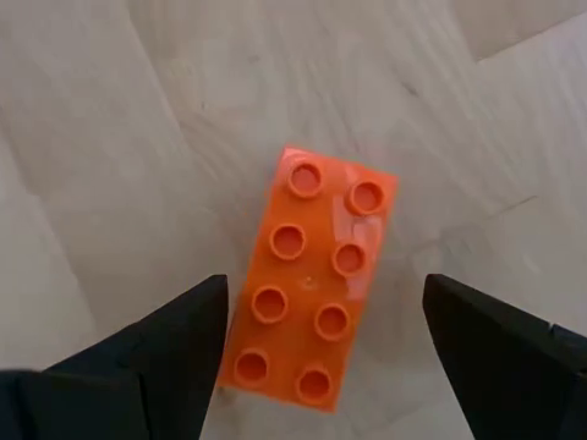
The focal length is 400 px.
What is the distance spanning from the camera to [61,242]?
0.111 metres

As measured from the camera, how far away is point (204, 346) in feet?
0.277

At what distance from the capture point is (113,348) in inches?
2.54

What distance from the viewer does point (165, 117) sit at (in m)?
0.114

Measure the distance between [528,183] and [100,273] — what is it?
0.128 m

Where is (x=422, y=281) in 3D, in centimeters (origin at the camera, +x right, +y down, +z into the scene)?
(3.8, 1.8, 11.6)

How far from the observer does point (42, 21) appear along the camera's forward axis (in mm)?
113

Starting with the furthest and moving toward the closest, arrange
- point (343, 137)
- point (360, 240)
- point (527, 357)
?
point (343, 137) → point (360, 240) → point (527, 357)

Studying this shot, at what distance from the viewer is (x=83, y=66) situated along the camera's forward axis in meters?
0.113

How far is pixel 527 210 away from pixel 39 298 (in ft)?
0.472

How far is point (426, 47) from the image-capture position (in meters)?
0.119

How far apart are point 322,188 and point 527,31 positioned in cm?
8.5

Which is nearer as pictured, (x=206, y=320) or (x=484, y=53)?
(x=206, y=320)

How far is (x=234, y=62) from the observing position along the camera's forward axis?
4.55 inches

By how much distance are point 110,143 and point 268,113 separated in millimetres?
46

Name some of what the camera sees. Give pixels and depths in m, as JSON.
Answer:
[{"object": "orange eight-stud block", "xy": [318, 293], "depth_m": 0.094}, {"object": "pale wood-grain table", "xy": [43, 146], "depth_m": 0.112}]

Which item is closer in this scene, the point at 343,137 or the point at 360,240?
the point at 360,240

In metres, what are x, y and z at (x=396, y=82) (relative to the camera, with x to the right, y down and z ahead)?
(0.030, -0.041, 0.118)
